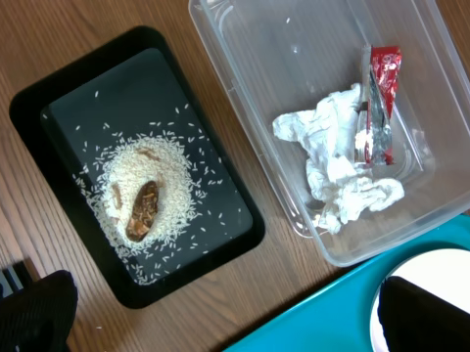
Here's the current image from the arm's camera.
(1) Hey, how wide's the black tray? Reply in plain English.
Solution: Close to 19.2 cm.
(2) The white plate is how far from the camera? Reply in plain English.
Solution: Close to 39.5 cm.
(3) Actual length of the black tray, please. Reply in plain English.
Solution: It measures roughly 28.2 cm.
